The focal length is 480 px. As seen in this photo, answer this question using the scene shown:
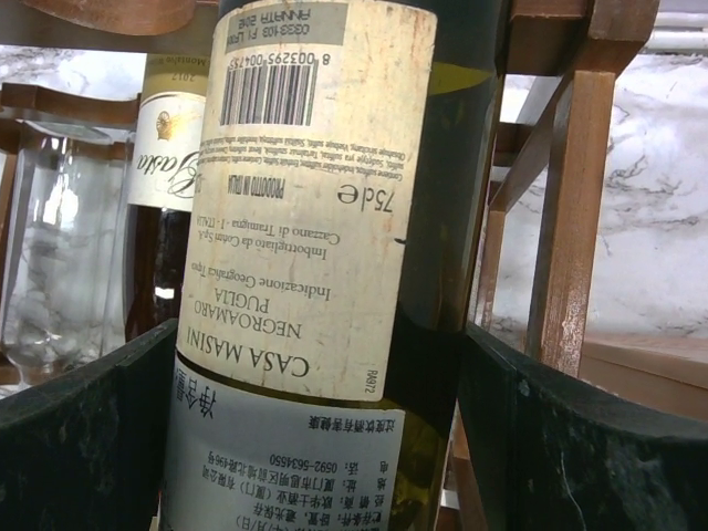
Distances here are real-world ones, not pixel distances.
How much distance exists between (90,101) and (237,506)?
0.29 metres

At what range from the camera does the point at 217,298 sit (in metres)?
0.10

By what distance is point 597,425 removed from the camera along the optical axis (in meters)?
0.07

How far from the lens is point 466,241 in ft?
0.34

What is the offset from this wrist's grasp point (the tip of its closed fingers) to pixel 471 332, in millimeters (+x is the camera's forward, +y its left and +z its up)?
(-20, -42, 2)

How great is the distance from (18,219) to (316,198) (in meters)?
0.44

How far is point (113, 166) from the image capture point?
1.444ft

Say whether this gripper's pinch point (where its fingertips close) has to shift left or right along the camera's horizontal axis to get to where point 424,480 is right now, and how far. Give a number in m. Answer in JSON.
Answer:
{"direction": "right", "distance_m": 0.026}

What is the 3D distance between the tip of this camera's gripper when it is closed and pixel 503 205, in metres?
0.22

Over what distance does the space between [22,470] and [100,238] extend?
418 millimetres

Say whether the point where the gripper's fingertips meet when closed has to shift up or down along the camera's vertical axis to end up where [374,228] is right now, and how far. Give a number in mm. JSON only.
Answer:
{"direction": "up", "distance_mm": 27}

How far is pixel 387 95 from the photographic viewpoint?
0.295 feet

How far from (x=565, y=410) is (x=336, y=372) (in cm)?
4.0

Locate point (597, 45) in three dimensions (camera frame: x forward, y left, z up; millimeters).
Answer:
(131, -66, 59)

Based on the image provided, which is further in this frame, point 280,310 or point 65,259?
point 65,259

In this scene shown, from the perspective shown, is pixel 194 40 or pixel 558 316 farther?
pixel 194 40

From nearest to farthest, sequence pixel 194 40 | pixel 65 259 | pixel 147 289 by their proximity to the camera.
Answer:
pixel 194 40 < pixel 147 289 < pixel 65 259

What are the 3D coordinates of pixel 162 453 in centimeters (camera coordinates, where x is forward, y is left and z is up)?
(12.0, 4.9, -4.8)

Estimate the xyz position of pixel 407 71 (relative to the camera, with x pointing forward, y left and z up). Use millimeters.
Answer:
(91, -10, 36)

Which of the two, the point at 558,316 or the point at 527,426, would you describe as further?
the point at 558,316

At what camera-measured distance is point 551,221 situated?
148 millimetres

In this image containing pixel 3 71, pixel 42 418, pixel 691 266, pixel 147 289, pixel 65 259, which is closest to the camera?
pixel 42 418

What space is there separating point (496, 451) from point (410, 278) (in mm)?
47

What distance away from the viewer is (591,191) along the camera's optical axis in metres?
0.14

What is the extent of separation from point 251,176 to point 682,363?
0.429 feet

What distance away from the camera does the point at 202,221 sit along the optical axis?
0.342 ft

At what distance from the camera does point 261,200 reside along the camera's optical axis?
94 mm
